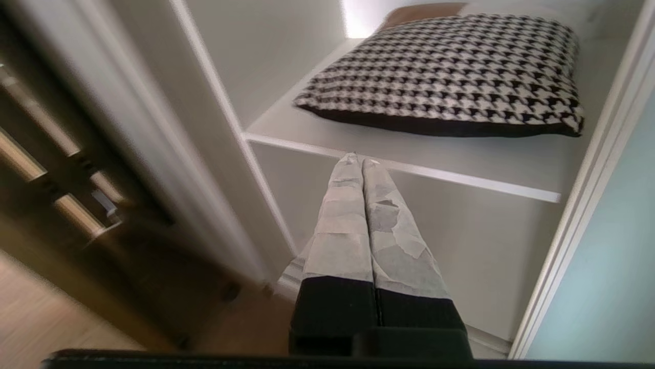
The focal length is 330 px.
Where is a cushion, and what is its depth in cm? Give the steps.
Position in the image: (450, 77)
Edge pixels: (315, 75), (573, 75)
Span in the image = 573 - 315 = 258 px
Physical span ≈ 38.3 cm
Distance from the camera = focal length × physical span / span in the image = 330 × 38.3 / 258 = 49.0 cm
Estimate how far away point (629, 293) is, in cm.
35.7
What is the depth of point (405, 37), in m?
0.558
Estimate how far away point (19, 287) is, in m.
1.319
